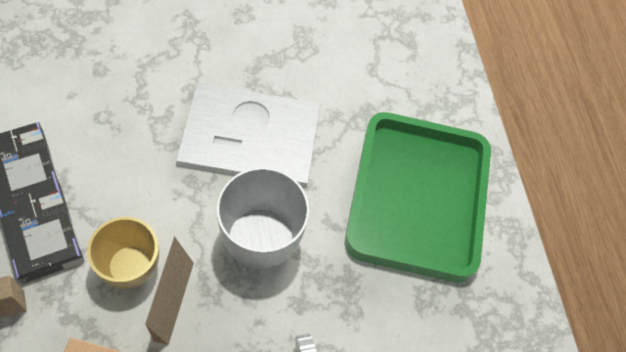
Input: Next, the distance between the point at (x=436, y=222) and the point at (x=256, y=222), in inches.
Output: 6.1 inches.
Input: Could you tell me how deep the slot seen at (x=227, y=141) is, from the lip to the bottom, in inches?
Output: 0.2 inches.
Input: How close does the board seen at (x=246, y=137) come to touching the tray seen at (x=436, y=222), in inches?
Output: 1.6 inches.
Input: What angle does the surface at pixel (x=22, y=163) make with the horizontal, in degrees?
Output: 0°.
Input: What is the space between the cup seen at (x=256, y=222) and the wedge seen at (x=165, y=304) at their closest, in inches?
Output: 1.2 inches.
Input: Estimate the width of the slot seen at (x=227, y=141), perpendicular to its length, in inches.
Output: 0.3 inches.
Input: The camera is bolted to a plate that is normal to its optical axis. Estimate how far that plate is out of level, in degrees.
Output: 27°.
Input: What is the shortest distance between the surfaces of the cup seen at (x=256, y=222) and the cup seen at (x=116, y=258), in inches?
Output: 1.9 inches.
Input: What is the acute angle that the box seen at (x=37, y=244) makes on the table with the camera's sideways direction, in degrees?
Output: 66°.
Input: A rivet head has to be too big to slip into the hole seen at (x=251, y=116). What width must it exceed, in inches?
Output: 1.3 inches.
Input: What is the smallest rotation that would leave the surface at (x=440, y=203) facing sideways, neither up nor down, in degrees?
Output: 90°.
